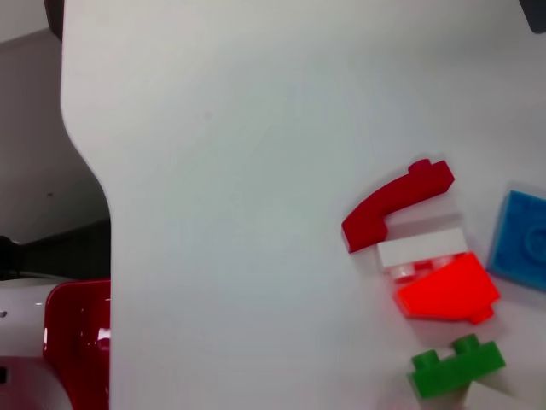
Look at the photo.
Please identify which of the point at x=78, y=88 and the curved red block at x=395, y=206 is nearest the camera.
The curved red block at x=395, y=206

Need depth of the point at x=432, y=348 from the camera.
Approximately 196 mm

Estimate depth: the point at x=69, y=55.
Approximately 250 mm

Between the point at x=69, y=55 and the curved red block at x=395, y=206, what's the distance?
Approximately 170 mm

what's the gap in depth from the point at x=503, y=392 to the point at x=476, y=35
Approximately 41 mm

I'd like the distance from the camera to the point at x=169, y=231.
Approximately 219 mm

